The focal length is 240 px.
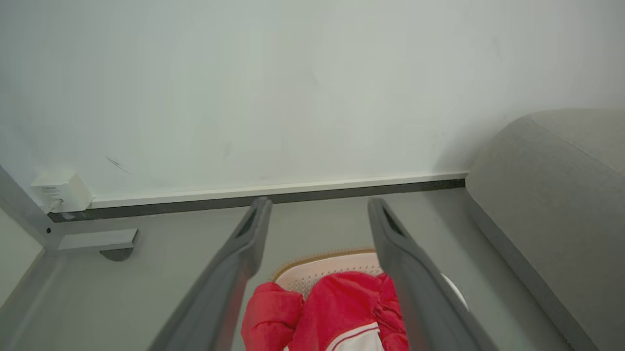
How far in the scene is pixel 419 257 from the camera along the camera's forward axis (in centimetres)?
7.2

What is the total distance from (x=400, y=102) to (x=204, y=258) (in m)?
0.613

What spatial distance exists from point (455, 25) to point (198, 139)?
0.617 m

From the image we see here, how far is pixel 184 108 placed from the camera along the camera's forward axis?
1.673 ft

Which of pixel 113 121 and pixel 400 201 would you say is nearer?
pixel 113 121

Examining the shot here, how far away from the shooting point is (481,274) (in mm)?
574

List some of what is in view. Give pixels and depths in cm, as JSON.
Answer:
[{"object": "basket", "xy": [322, 265], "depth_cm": 43.3}, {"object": "clothing", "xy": [337, 311], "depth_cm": 40.5}]

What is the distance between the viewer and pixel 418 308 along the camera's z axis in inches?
2.40

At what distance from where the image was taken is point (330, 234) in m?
0.649

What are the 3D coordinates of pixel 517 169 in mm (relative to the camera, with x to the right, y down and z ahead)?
(432, -36, 489)

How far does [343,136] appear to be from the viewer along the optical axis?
0.617m

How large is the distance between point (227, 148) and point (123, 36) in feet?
0.928

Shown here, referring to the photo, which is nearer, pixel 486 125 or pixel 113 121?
pixel 113 121

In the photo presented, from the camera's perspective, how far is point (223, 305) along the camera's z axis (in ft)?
0.207

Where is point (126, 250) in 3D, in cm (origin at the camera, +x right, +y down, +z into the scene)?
(-44.6, 15.4, 55.6)

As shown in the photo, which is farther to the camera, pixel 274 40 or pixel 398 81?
pixel 398 81

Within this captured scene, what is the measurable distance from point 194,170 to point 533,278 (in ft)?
2.669

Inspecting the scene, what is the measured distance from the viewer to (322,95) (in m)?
0.540
